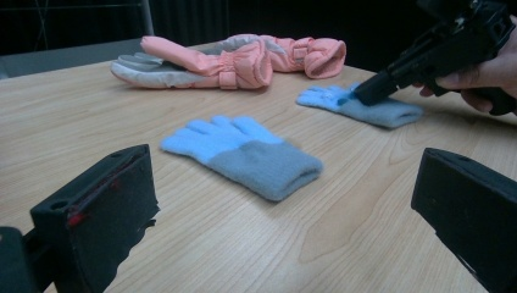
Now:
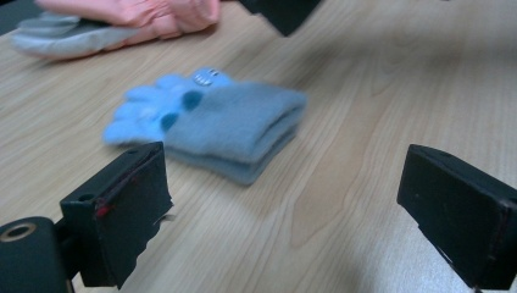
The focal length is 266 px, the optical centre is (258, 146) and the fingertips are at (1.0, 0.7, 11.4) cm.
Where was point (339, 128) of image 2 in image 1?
[356, 182]
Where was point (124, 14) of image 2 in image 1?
[199, 64]
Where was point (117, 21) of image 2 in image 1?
[192, 68]
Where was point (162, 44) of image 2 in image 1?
[220, 92]
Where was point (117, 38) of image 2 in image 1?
[187, 80]
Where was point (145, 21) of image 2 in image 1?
[213, 72]
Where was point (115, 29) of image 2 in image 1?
[188, 74]
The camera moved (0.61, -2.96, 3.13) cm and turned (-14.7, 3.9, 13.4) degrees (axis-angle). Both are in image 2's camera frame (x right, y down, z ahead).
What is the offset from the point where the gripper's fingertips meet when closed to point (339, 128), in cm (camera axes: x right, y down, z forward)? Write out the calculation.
In image 1: (356, 182)
Lens distortion: small
Without the rotation = (356, 182) rotated by (14.7, -3.9, -13.4) degrees = (334, 93)
Parallax in y = 93 − 128 = -35 px
Pixels from centre = 93 − 146 = -53 px
Depth = (focal length × move down − pixels from centre × move ahead) / parallax = (266 × (-2.96) − (-53) × 3.13) / (-35) = (-787.36 − (-165.89)) / (-35) = -621.47 / (-35) = 17.8 cm
Right of the camera = (x − centre x) × depth / focal length = (339 − 258) × 17.8 / 266 = 5.4 cm
Down from the camera = (y − centre y) × depth / focal length = (128 − 146) × 17.8 / 266 = -1.2 cm
From the fingertips = (right, down, depth) − fingertips = (5.4, -1.2, 17.8) − (1.0, 0.7, 11.4) = (4.4, -1.9, 6.4) cm
Is that point where the fingertips would close? no
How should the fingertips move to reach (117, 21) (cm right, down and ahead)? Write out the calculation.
In image 1: (192, 68)
Lens distortion: small
Without the rotation = (192, 68) rotated by (14.7, -3.9, -13.4) degrees = (137, 7)
Parallax in x = 137 − 117 = 20 px
Pixels from centre = 137 − 258 = -121 px
Depth = (focal length × move right − pixels from centre × move ahead) / parallax = (266 × 0.61 − (-121) × 3.13) / 20 = (162.26 − (-378.73)) / 20 = 540.99 / 20 = 27.0 cm
Right of the camera ≈ -14.4 cm
Down from the camera ≈ -12.9 cm
From the fingertips = (right, down, depth) − fingertips = (-14.4, -12.9, 27.0) − (1.0, 0.7, 11.4) = (-15.4, -13.6, 15.6) cm
Is that point where the fingertips would close? no
